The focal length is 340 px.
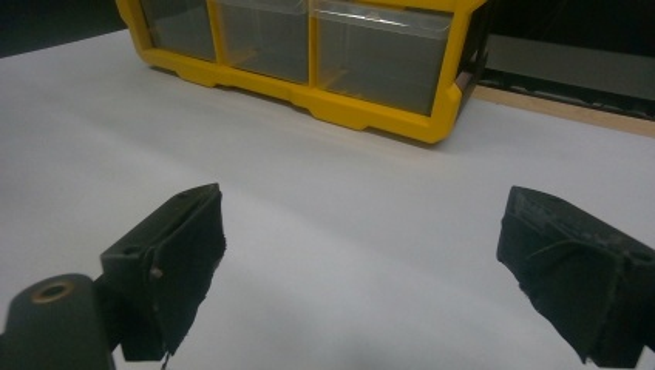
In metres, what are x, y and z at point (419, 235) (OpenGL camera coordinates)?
(0.058, -0.032, -0.212)

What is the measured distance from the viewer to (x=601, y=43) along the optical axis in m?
1.466

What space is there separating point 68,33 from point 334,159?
1.687 feet

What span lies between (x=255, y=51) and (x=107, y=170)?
17.8 centimetres

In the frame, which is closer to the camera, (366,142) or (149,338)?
(149,338)

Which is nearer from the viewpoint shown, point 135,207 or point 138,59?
point 135,207

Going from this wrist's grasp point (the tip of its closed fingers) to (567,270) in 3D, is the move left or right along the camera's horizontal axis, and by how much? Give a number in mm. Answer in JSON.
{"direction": "right", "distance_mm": 42}

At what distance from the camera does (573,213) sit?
3.00 inches

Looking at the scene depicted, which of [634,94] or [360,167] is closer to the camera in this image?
[360,167]

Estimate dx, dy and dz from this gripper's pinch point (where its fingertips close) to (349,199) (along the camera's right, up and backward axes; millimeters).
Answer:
(7, -4, -126)

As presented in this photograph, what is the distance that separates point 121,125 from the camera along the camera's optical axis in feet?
1.036

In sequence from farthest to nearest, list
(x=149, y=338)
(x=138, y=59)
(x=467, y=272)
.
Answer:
(x=138, y=59)
(x=467, y=272)
(x=149, y=338)

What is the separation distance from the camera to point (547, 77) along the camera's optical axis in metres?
1.663

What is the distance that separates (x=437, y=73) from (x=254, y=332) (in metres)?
0.220

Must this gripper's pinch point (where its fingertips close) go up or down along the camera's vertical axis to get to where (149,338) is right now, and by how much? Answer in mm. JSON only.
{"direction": "down", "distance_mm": 24}

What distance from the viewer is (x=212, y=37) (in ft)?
1.167

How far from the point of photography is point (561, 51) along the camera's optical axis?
1.568 metres

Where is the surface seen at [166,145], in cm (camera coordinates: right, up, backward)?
(-13.9, 3.4, -29.0)

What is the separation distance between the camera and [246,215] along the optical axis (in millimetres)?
225

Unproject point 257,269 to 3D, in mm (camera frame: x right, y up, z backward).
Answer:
(-39, -48, -190)

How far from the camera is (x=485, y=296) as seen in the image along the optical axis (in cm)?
17.8

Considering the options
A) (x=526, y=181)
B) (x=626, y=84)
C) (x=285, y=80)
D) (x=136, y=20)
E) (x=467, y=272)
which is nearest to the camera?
(x=467, y=272)

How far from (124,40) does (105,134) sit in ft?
1.024

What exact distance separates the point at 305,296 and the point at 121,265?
12.8cm

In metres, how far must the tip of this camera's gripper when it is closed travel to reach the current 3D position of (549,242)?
0.056

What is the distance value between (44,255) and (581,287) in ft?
0.831

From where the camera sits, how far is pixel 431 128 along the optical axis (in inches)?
10.78
